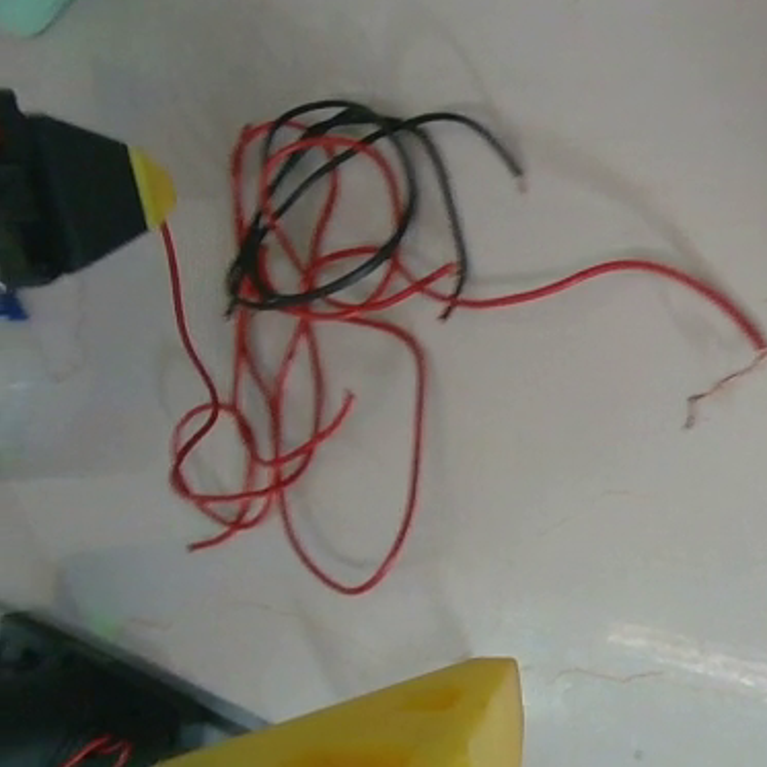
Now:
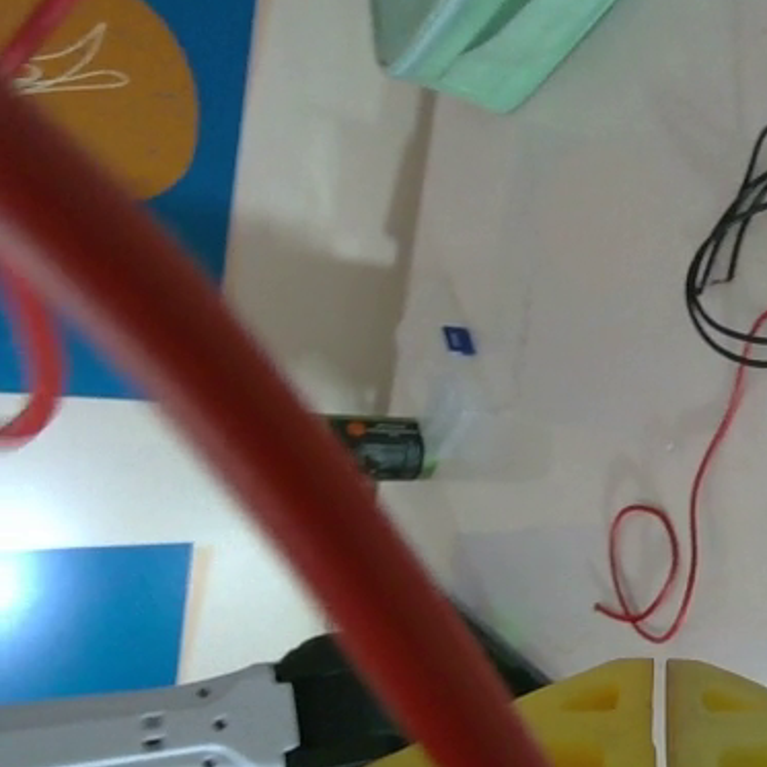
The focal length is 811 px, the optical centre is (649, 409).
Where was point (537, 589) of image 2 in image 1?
[128, 566]
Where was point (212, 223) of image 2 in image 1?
out of view
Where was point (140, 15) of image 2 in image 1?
out of view
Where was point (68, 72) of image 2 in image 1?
out of view
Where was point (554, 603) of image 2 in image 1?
[147, 576]
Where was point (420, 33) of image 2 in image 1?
out of view
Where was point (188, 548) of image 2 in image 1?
out of view
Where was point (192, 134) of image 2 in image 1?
out of view
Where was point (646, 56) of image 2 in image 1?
out of view
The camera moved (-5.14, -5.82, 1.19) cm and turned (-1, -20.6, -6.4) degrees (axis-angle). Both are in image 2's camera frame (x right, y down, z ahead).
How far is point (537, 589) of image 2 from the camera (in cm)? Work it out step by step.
Same point in image 1: (128, 566)
Lens distortion: small
Without the rotation = (128, 566) rotated by (1, 20.6, 6.4) degrees = (464, 494)
Shift in y = 494 − 589 = -95 px
Pixels from centre = 494 − 409 = 85 px
Depth = (focal length × move down − pixels from centre × move ahead) / shift = (811 × (-5.82) − 85 × 1.19) / (-95) = (-4720.02 − 101.15) / (-95) = -4821.17 / (-95) = 50.7 cm
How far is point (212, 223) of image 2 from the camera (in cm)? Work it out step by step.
Same point in image 1: out of view, so can't triangulate
Depth ≈ 64.5 cm
